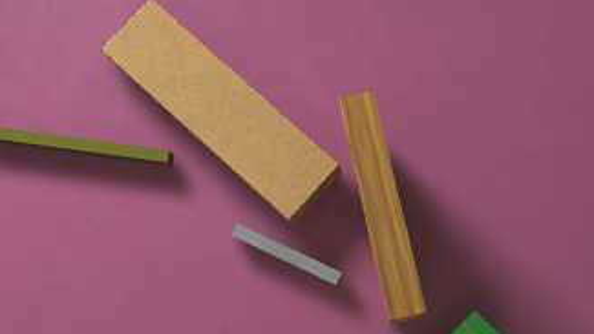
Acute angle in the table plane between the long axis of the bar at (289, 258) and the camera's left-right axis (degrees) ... 26
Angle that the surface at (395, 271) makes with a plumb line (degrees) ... 90
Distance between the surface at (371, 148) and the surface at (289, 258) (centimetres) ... 14
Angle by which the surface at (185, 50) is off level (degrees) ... 0
